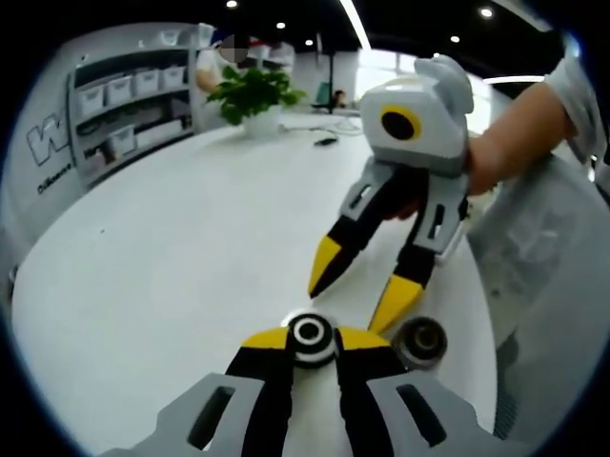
the depth at the small metal wheel at (312, 333)? (in cm) Answer in JSON. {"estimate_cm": 11.9}
I'd like to know the distance between the small metal wheel at (312, 333) and the surface at (462, 294). (in cm) Answer in JSON. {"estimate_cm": 16.0}
Is it the surface at (477, 256) or the surface at (462, 294) that's closer to the camera? Answer in JSON. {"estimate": "surface at (462, 294)"}
which one closer to camera, the surface at (294, 153) or the surface at (256, 188)? Answer in JSON. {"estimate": "surface at (256, 188)"}
How far is the surface at (258, 84) from me, looking through this camera? (in cm) Answer in JSON. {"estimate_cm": 54.4}
For this image, determine the depth of the surface at (357, 200). (in cm) Answer in JSON. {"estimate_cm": 15.5}
